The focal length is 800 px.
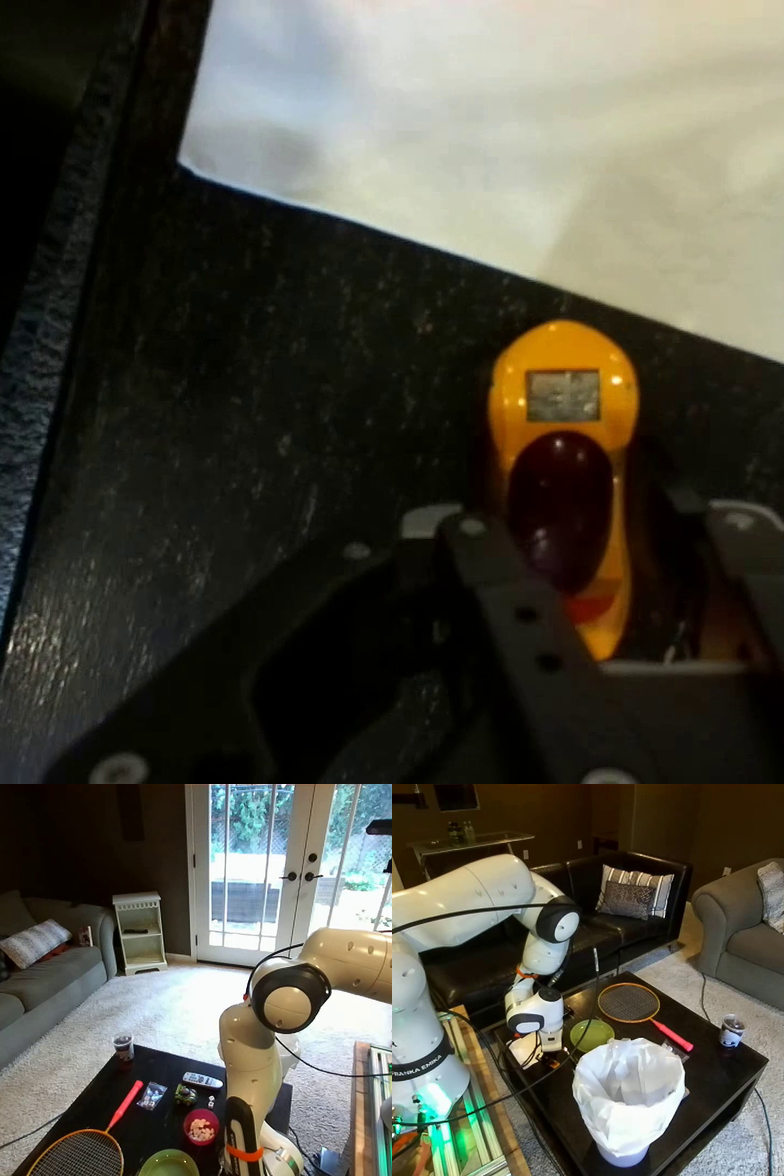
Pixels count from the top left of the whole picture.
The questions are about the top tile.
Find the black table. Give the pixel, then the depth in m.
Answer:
[228, 371], 0.172 m

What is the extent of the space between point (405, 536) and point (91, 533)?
3.31 inches

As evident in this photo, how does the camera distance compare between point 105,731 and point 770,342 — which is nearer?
point 105,731

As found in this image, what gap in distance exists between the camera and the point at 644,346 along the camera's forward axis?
169 mm

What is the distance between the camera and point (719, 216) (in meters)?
0.16

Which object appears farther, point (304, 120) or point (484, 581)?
point (304, 120)

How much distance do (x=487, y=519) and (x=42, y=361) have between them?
1.662ft

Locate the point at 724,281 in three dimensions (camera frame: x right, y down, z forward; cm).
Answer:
(7.0, -2.3, 16.5)

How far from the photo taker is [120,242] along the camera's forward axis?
166 millimetres

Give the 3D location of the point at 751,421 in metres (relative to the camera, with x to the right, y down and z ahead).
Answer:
(0.079, 0.007, 0.173)

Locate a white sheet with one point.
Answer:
(696, 198)

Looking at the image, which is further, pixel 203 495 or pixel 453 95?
pixel 203 495

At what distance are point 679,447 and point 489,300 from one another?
5.4 centimetres

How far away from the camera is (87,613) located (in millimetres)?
186

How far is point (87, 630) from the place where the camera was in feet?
0.61

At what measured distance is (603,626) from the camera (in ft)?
0.51

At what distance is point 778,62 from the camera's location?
0.15 meters

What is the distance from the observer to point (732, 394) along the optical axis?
0.563 ft

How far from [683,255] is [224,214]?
0.10 metres
